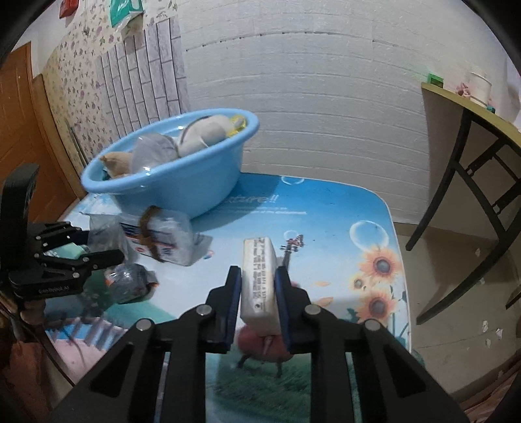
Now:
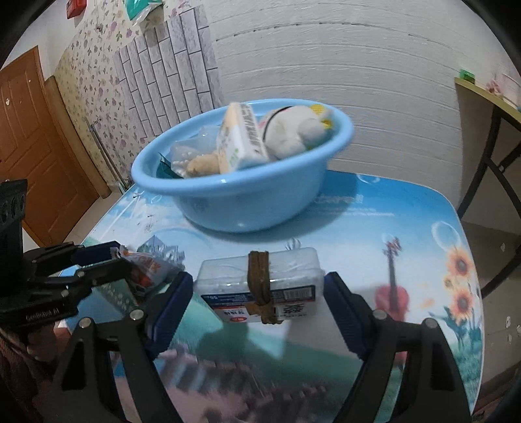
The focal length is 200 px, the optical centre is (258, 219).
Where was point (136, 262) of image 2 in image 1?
moved
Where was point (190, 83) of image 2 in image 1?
[161, 91]
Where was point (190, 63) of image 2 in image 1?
[162, 72]
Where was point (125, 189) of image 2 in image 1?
hidden
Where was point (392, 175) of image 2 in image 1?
[352, 182]
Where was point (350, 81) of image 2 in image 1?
[309, 89]
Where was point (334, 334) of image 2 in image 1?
hidden
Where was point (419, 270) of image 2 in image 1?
[320, 267]
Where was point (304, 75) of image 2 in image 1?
[264, 84]
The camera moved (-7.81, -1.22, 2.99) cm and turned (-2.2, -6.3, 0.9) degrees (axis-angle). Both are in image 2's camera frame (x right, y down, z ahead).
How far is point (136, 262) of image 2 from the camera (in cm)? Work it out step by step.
Match in image 1: it moved, so can't triangulate
Depth ≈ 15.7 cm
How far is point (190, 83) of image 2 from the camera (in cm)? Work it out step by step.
Match in image 1: (161, 91)
Lens distortion: too large to triangulate
Depth ≈ 67.7 cm
